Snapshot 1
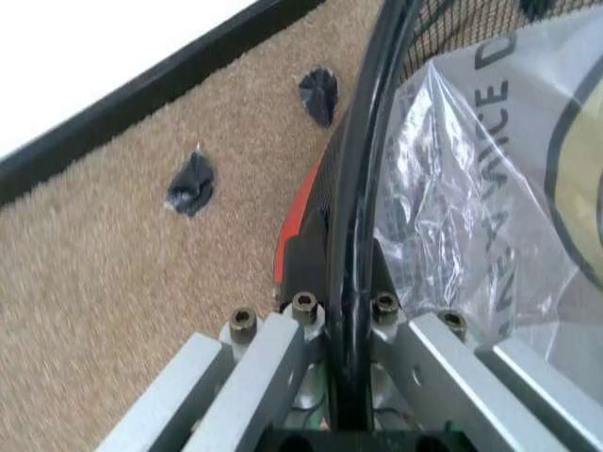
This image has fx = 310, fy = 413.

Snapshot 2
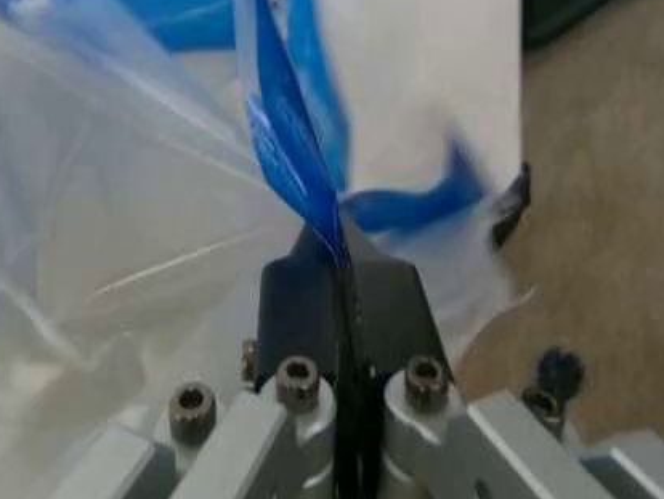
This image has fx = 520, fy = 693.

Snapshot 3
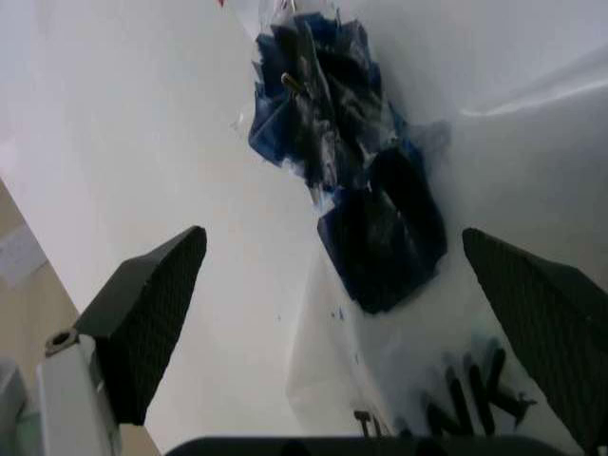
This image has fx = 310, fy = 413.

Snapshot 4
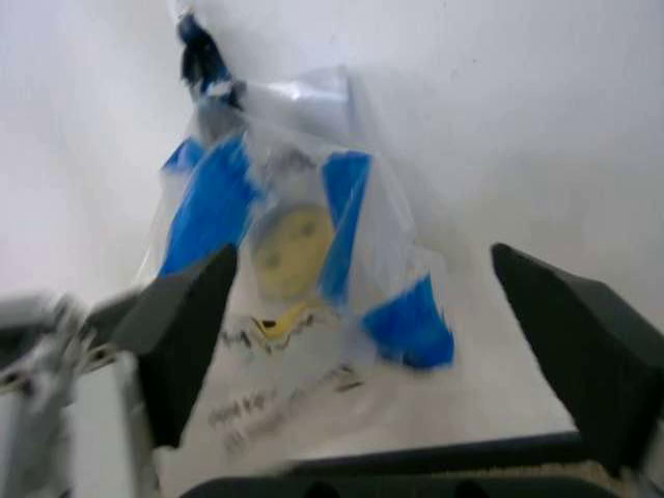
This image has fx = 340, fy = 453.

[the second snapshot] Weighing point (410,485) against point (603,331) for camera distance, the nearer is point (410,485).
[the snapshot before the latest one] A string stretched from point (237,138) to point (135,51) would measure 0.11 meters.
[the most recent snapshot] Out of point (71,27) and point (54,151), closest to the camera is point (71,27).
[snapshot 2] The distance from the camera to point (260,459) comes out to 0.07 meters.
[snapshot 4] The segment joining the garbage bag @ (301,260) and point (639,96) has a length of 0.36 meters.
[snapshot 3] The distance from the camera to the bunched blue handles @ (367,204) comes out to 0.13 meters.
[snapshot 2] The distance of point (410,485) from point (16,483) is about 0.29 meters.
